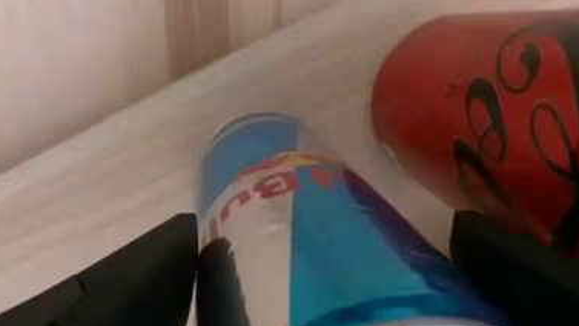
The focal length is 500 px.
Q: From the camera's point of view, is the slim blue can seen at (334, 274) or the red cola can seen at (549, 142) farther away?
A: the red cola can
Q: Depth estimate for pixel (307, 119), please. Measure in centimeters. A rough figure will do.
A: 19 centimeters
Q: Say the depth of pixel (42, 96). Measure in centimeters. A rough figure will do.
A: 21 centimeters
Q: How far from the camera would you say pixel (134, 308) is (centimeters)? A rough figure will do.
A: 7 centimeters
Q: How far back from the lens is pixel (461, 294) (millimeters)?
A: 76 millimeters
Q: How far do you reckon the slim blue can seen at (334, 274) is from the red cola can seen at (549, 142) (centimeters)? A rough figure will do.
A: 5 centimeters
